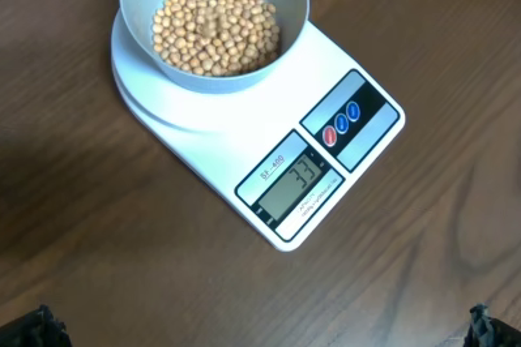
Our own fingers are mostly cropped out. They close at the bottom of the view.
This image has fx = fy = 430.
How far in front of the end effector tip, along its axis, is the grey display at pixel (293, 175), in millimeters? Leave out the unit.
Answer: 217
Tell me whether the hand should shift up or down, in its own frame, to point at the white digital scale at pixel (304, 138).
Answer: down
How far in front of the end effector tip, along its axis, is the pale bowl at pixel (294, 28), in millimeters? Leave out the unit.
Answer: 238
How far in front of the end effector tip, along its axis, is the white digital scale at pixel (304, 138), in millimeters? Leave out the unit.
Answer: 236
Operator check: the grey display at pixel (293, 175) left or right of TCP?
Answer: right
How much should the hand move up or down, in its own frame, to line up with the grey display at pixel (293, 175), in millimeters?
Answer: 57 down
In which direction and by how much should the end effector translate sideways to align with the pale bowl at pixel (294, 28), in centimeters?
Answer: 1.9 right
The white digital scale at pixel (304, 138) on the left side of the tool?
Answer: Nope
